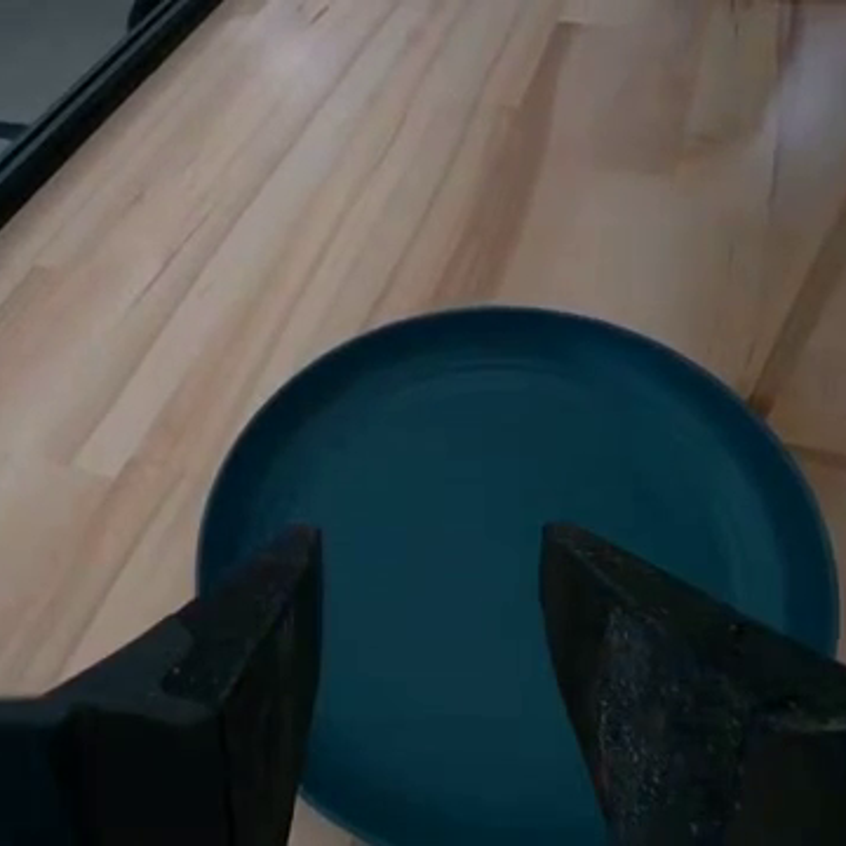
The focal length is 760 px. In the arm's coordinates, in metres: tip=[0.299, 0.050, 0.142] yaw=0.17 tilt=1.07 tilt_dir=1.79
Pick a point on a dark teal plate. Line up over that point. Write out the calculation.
Dark teal plate: pixel (492, 421)
Going straight down, the gripper lands at: (453, 822)
Offset right in the picture: about 0.024 m
Offset up in the picture: about 0.140 m
Picture right, in the arm's axes = (cos(yaw), sin(yaw)) = (cos(0.17), sin(0.17)) = (0.986, 0.169)
Picture up, in the arm's axes = (-sin(yaw), cos(yaw)) = (-0.169, 0.986)
Move = offset right * picture right + offset up * picture up = 0.024 * (0.986, 0.169) + 0.140 * (-0.169, 0.986) = (0.000, 0.142) m
Target = tip + move = (0.299, 0.050) + (0.000, 0.142) = (0.299, 0.192) m
Distance to move = sqrt(0.000^2 + 0.142^2) = 0.142 m
Already lined up (within 0.02 m)? 0.142 >= 0.02, so no
